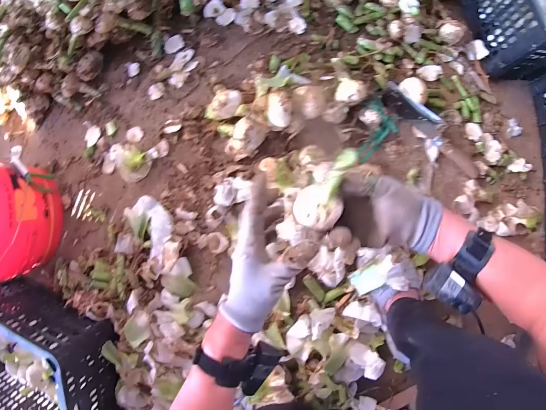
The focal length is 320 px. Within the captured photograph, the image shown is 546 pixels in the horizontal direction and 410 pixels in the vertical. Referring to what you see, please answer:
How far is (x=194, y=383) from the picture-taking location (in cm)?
30.2

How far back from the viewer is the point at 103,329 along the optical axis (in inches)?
18.68

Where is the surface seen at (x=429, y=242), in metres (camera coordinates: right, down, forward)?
(0.176, 0.040, 0.333)

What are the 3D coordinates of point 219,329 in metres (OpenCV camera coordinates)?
(-0.058, 0.127, 0.313)

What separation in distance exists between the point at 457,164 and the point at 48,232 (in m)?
0.788

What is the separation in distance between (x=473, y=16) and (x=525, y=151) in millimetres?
304

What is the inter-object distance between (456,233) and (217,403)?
327 millimetres

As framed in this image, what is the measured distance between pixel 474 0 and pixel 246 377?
0.765 m

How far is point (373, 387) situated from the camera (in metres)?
0.511

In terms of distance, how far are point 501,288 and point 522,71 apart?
0.486m

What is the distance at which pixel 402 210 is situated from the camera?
33.0cm

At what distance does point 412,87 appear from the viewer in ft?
1.613

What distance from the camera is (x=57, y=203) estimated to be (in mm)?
551

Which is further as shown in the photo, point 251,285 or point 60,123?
point 60,123

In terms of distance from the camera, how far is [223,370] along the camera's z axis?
0.992 ft

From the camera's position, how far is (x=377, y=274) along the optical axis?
1.573 feet

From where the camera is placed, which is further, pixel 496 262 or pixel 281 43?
pixel 281 43

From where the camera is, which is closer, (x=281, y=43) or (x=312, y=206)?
(x=312, y=206)

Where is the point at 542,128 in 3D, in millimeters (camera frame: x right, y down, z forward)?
(546, -179, 479)

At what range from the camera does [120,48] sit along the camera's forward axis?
1.782ft

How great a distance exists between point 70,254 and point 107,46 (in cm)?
42.0
